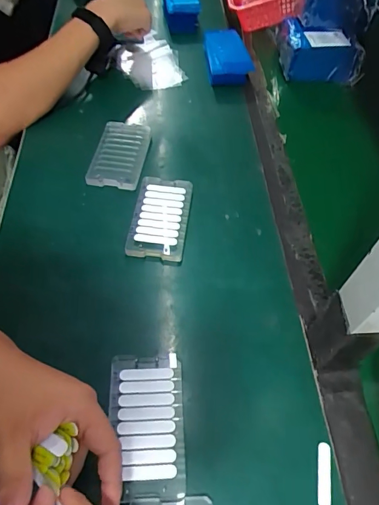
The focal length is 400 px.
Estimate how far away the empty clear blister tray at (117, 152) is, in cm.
56.3
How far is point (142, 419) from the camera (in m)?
0.356
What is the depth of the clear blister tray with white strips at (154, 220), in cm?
50.1
